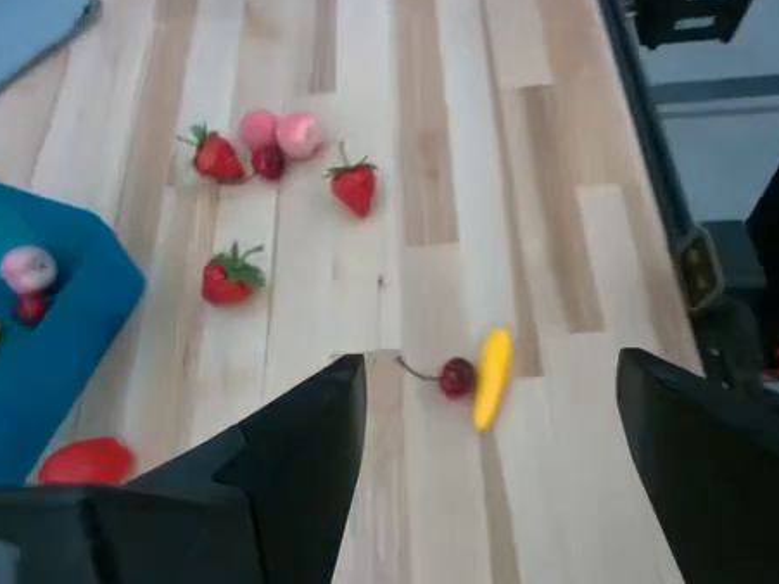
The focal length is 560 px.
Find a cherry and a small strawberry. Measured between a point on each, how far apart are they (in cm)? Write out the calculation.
Cherry: at (456, 379), depth ≈ 33.3 cm
Small strawberry: at (353, 177), depth ≈ 39.1 cm
Offset in the image plane ≈ 14.8 cm
Depth offset = 39.1 - 33.3 = 5.8 cm
Distance = sqrt(offset in the image plane^2 + depth offset^2) = sqrt(14.8^2 + 5.8^2) = 15.9 cm
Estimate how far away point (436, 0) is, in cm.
50.1
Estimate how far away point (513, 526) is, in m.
0.312
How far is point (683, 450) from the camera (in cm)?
8.2
